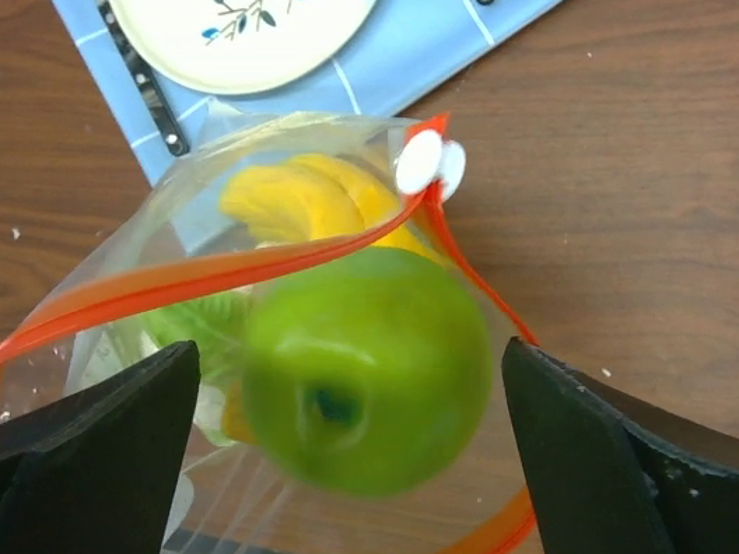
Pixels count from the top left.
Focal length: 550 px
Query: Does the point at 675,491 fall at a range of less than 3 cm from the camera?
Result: no
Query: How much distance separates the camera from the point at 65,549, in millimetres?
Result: Estimated at 79 mm.
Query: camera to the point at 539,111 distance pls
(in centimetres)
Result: I'd say 30.8 cm.
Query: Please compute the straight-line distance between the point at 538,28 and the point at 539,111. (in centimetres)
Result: That's roughly 4.4 cm.
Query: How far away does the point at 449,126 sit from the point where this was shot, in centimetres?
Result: It's about 32.3 cm away.
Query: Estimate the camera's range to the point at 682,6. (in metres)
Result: The point at 682,6 sits about 0.284 m away.
